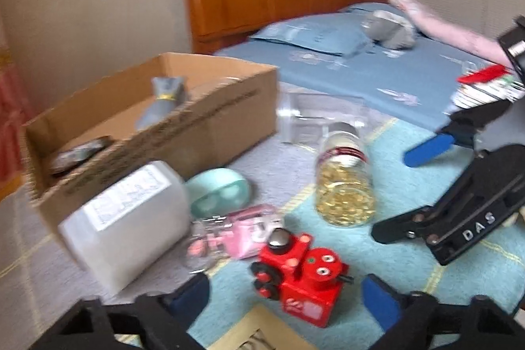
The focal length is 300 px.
**Exceeds 6 centimeters in width: the red toy train? Write 1 for yes and 0 for no.**
0

**Please tell me the depth of the white bottle as seen from the camera. In centimeters, please.**
15.6 centimeters

**Give the depth of the cardboard box at (228, 113) relative to the camera. In centimeters, please.**
24.8 centimeters

